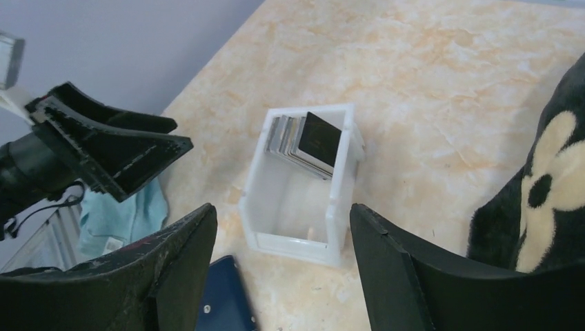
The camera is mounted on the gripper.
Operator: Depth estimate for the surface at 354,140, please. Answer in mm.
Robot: 344
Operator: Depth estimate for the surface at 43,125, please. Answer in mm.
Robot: 236
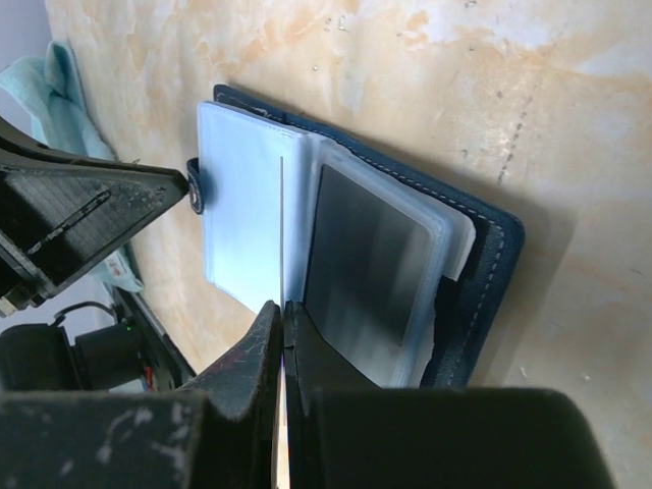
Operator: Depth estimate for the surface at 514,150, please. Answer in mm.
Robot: 108
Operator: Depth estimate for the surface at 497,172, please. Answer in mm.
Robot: 113
